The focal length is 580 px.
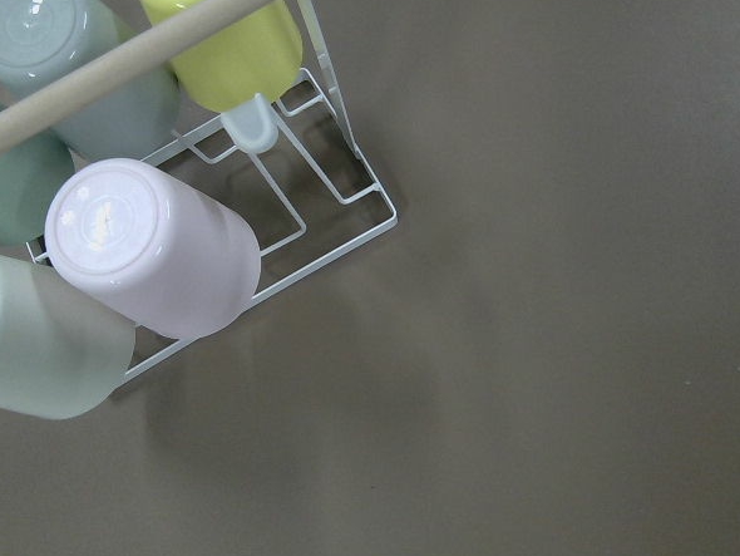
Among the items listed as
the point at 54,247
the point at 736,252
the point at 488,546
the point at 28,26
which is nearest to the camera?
the point at 54,247

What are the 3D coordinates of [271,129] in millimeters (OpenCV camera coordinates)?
(-40, -61, 239)

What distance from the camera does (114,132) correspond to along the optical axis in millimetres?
309

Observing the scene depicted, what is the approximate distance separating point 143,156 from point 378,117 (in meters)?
0.161

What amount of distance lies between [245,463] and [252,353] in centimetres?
6.9

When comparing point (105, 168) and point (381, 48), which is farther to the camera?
point (381, 48)

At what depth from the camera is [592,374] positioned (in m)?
0.356

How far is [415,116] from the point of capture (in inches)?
16.00

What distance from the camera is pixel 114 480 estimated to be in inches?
14.54

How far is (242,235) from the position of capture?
290 millimetres

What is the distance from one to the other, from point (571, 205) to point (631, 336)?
9.2 centimetres

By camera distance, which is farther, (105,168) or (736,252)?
(736,252)

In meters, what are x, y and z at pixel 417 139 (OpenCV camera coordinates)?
(0.032, -0.095, 0.402)

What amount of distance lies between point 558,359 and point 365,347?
0.120m

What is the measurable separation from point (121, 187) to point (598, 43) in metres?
0.337

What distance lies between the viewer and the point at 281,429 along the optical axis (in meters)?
0.367

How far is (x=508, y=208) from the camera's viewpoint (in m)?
0.385

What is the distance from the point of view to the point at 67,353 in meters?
0.262

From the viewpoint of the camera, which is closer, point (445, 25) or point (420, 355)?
point (420, 355)

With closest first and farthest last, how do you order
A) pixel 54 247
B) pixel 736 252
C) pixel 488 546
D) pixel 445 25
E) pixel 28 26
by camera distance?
pixel 54 247
pixel 28 26
pixel 488 546
pixel 736 252
pixel 445 25

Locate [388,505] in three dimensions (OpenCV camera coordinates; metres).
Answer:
(0.011, 0.136, 0.351)

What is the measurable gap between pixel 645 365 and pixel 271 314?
0.236m

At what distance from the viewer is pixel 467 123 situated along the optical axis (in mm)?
402
